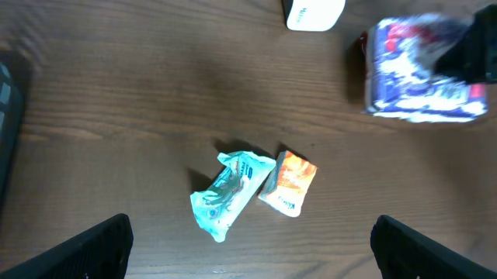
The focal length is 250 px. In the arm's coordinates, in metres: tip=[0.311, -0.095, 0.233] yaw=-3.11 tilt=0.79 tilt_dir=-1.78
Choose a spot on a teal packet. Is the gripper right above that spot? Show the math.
Teal packet: pixel (220, 202)
Where the gripper would land: (207, 221)
Error right in the picture ≈ 0.014 m
Error up in the picture ≈ 0.021 m
Picture right, in the arm's axes = (cos(yaw), sin(yaw)) = (cos(-3.11), sin(-3.11)) = (-1.000, -0.032)
Picture up, in the arm's axes = (-sin(yaw), cos(yaw)) = (0.032, -1.000)
Move = error right × picture right + error up × picture up = 0.014 × (-1.000, -0.032) + 0.021 × (0.032, -1.000) = (-0.013, -0.021) m
Goal = tip + move = (0.311, -0.095) + (-0.013, -0.021) = (0.298, -0.116) m
Length of the move = √((-0.013)² + (-0.021)²) = 0.025 m
Lined up (within 0.02 m)? 0.025 ≥ 0.02, so no
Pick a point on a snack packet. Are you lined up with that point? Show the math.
Snack packet: pixel (283, 192)
Where the gripper would land: (207, 221)
Error right in the picture ≈ 0.094 m
Error up in the picture ≈ 0.035 m
Picture right, in the arm's axes = (cos(yaw), sin(yaw)) = (cos(-3.11), sin(-3.11)) = (-1.000, -0.032)
Picture up, in the arm's axes = (-sin(yaw), cos(yaw)) = (0.032, -1.000)
Move = error right × picture right + error up × picture up = 0.094 × (-1.000, -0.032) + 0.035 × (0.032, -1.000) = (-0.093, -0.038) m
Goal = tip + move = (0.311, -0.095) + (-0.093, -0.038) = (0.218, -0.133) m
Length of the move = √((-0.093)² + (-0.038)²) = 0.100 m
Lined up (within 0.02 m)? 0.100 ≥ 0.02, so no
